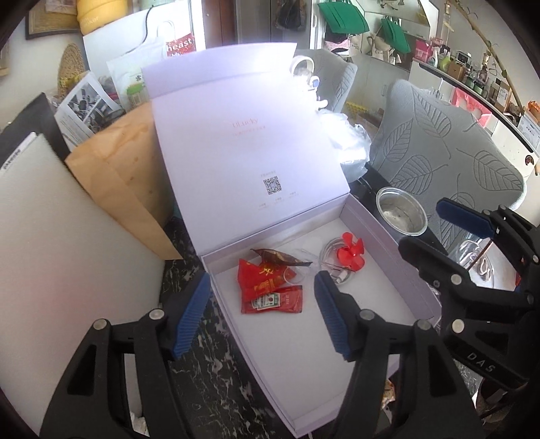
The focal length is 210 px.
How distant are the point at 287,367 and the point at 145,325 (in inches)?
7.85

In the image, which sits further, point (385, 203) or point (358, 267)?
point (385, 203)

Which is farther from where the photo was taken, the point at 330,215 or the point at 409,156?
the point at 409,156

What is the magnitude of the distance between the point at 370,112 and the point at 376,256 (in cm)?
226.2

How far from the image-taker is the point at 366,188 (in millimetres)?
376

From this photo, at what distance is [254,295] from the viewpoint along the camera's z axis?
0.758 feet

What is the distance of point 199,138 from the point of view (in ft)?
0.769

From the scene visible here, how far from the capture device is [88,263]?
0.489 ft

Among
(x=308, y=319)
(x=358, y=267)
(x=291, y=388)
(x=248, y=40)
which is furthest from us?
(x=248, y=40)

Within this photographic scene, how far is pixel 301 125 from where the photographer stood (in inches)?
10.66

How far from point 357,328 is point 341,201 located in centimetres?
24.4

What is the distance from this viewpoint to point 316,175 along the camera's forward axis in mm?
269

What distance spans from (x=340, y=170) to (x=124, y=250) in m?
0.307

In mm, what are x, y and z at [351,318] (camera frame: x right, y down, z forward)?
(36, 41, 72)

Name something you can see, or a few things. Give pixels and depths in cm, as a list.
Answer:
- dark marbled table (209, 378): 18.5 cm

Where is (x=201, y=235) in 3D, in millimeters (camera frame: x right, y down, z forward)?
(-69, 20, 226)

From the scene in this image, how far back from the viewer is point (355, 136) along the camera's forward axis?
30.9 centimetres

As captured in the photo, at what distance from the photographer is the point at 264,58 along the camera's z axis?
0.244m
